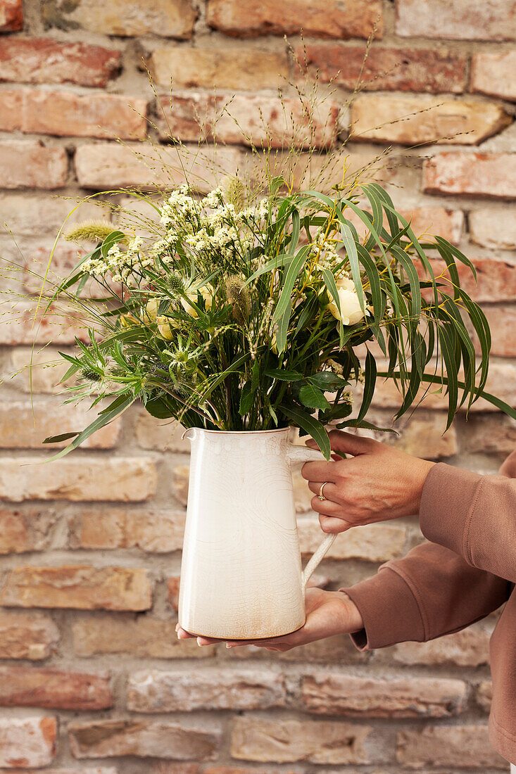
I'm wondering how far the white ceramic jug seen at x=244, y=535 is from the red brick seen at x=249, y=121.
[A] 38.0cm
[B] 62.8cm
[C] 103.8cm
B
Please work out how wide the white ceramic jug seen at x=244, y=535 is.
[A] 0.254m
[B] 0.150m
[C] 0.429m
B
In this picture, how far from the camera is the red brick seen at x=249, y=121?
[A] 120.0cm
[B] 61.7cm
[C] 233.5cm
A
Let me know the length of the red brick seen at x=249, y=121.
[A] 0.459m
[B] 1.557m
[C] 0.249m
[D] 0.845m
C
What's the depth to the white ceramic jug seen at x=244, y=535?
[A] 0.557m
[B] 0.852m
B
